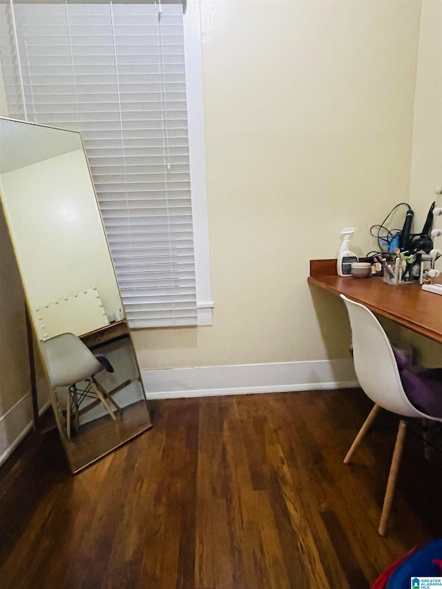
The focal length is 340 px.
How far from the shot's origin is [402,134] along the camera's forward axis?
6.97 feet

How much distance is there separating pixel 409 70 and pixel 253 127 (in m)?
1.00

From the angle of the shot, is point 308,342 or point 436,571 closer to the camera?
point 436,571

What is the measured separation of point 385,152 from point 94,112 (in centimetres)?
177

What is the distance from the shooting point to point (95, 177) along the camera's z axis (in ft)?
6.72

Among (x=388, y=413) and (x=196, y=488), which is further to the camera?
(x=388, y=413)

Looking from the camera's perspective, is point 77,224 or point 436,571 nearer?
point 436,571

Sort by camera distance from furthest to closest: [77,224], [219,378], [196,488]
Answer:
[219,378], [77,224], [196,488]

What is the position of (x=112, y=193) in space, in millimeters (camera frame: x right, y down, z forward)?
(-658, -610, 2072)

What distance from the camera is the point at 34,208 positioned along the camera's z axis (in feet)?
5.56

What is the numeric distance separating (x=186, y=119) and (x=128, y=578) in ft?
7.12

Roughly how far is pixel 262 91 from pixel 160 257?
1.16m

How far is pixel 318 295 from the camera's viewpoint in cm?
229

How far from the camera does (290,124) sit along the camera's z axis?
2.08 m

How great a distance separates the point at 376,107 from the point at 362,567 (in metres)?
2.31

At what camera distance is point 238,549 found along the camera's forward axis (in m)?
1.25

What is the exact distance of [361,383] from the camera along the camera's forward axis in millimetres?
1393

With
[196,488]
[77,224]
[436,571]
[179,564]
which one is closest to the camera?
[436,571]

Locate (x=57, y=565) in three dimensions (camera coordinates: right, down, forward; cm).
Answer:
(-58, 97, 122)

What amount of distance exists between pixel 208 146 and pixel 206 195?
11.3 inches

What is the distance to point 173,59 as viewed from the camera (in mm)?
1939

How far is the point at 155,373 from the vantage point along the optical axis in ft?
7.54

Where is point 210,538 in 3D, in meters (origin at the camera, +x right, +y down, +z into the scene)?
(-0.04, 0.93, 1.30)
